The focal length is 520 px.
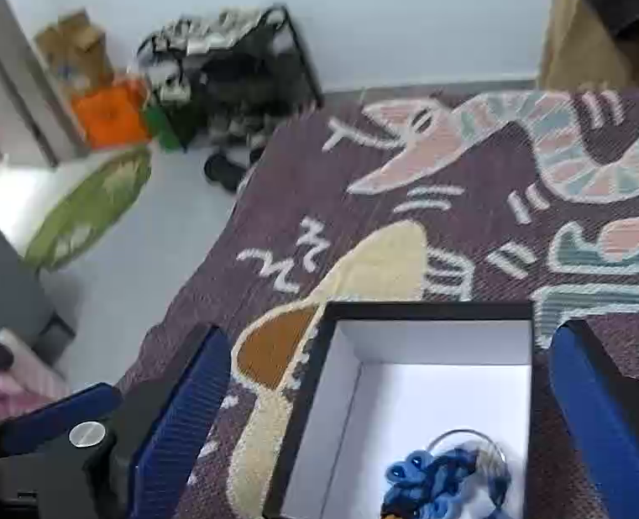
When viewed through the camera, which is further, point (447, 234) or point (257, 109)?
point (257, 109)

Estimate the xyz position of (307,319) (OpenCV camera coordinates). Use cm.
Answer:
(-0.8, 3.9, 33.6)

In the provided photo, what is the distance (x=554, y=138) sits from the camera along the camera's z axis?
1.190ft

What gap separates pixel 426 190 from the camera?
0.384 m

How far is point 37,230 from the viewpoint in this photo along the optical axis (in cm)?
218.5

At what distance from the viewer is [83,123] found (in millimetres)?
2401

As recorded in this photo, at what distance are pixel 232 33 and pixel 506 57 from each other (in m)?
0.949

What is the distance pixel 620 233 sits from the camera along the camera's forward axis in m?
0.293

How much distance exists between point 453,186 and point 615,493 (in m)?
0.322

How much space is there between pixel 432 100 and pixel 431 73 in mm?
1435

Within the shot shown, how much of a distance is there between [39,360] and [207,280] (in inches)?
50.23

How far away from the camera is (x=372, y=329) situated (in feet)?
0.869

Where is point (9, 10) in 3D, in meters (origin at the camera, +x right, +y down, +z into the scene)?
(-1.558, -1.122, 1.972)

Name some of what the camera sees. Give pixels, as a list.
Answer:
- blue bead bracelet (422, 481)

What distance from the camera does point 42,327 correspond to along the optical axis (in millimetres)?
1456

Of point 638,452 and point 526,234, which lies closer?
point 638,452

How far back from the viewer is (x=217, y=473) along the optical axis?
0.278 metres
